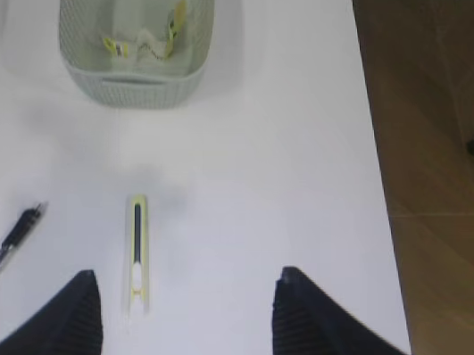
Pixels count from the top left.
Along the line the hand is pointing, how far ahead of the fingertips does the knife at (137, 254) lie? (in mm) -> Something like 279 mm.
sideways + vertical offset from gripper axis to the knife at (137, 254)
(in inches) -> You'd move 1.8 in to the left and 6.8 in down.
